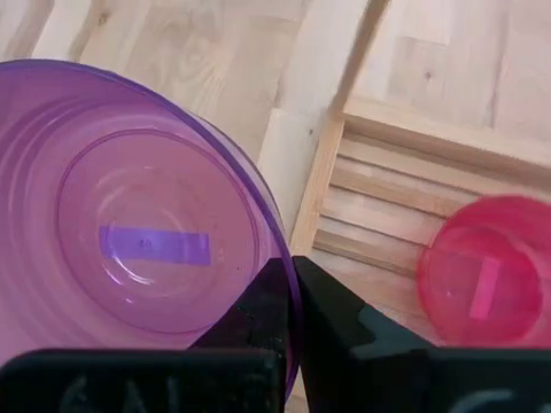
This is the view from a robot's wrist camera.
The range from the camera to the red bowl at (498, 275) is 293 millimetres.
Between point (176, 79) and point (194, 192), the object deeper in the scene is point (176, 79).
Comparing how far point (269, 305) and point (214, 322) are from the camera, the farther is point (214, 322).
